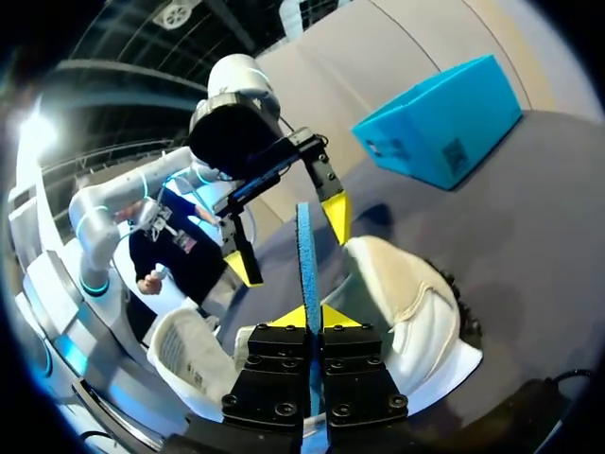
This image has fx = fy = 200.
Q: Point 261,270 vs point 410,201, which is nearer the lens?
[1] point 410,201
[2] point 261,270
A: [1] point 410,201
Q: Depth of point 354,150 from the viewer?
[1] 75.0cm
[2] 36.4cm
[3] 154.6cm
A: [3] 154.6cm
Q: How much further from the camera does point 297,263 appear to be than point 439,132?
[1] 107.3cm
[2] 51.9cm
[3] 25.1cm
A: [3] 25.1cm
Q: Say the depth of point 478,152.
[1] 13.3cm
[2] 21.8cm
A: [2] 21.8cm
